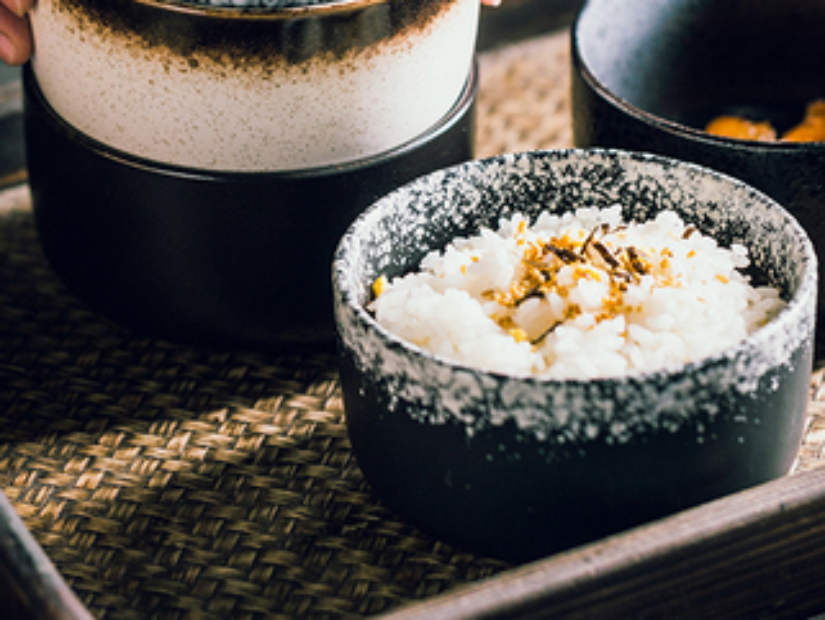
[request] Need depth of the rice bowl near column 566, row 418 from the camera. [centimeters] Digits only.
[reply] 49.2
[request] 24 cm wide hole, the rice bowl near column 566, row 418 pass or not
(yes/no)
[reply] yes
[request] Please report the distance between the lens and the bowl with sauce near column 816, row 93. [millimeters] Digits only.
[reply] 709
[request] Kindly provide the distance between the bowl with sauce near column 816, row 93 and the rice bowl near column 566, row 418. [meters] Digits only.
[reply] 0.243
